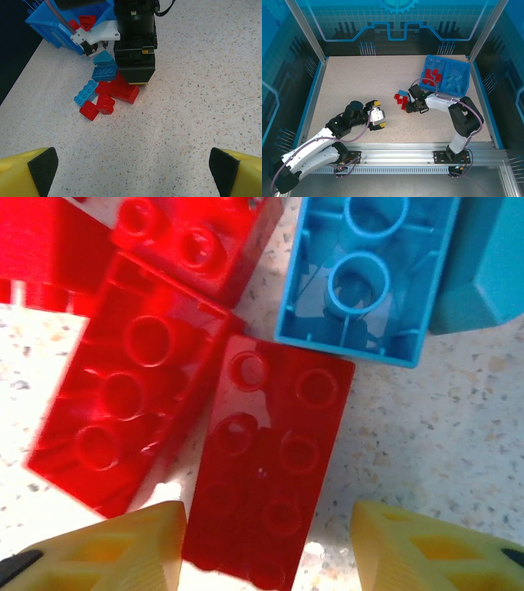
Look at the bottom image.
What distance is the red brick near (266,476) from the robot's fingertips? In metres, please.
0.019 m
